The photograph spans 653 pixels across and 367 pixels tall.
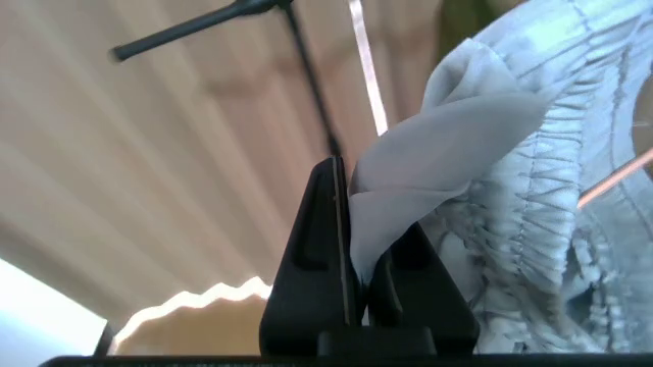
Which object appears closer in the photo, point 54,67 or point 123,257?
point 54,67

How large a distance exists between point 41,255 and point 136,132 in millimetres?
722

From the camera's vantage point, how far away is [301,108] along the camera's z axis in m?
0.866

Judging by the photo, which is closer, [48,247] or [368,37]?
[368,37]

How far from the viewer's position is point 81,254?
1.178 metres

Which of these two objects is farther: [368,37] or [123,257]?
[123,257]

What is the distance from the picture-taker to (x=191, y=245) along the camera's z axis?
1191 mm

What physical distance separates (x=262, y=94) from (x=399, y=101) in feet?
1.141

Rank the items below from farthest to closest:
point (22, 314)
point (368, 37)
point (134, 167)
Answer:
point (22, 314)
point (134, 167)
point (368, 37)

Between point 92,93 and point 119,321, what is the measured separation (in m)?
1.178

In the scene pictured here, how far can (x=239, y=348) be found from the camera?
1254 mm

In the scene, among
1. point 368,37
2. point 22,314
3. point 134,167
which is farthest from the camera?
point 22,314

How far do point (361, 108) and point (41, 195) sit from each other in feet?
3.200

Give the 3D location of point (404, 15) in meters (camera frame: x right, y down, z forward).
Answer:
(0.178, -0.362, 0.712)

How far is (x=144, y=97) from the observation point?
79.8 centimetres

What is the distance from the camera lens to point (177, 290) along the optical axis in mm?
1383

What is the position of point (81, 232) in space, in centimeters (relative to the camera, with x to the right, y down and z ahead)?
(-81.2, 17.0, 110.3)

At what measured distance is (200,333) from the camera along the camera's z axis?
4.423ft

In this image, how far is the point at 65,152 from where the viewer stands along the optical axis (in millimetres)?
884

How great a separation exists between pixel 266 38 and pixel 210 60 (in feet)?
0.459

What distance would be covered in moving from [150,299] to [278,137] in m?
1.022

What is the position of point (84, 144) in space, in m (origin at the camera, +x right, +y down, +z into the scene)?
(-0.633, -0.102, 0.872)

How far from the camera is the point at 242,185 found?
1.024 metres
